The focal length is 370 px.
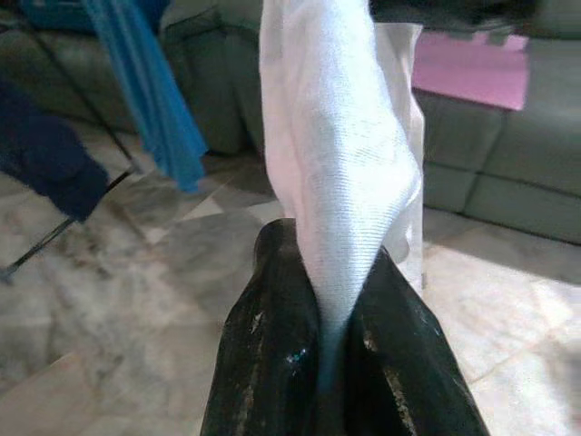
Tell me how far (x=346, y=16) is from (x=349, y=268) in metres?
0.06

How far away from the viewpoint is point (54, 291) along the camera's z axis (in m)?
1.00

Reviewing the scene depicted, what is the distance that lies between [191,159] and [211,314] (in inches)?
16.24

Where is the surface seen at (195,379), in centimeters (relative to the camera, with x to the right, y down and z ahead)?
(-21.9, 36.4, 82.6)

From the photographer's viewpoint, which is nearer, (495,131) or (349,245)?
(349,245)

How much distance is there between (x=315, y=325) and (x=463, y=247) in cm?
109.1

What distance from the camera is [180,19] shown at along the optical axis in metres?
0.98

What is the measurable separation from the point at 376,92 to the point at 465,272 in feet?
3.36

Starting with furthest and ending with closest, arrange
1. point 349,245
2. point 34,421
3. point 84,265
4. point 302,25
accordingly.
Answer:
point 84,265 → point 34,421 → point 302,25 → point 349,245

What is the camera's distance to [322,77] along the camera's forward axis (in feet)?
0.24

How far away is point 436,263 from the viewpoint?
1.00 metres

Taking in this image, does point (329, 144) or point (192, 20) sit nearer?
point (329, 144)

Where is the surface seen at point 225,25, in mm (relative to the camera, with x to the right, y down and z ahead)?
(-173, -491, 942)

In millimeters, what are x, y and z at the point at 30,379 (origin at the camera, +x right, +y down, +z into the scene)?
(-610, 376, 853)

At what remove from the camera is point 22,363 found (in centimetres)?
87.5

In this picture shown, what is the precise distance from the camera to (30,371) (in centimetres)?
86.3

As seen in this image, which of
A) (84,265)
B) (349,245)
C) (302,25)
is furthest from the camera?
(84,265)

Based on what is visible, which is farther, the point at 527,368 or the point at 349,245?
the point at 527,368

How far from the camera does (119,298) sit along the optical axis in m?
0.97

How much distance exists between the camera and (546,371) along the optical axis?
813 mm

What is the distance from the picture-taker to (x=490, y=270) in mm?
983

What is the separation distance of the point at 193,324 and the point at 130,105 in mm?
569

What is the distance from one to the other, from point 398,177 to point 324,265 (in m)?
0.03
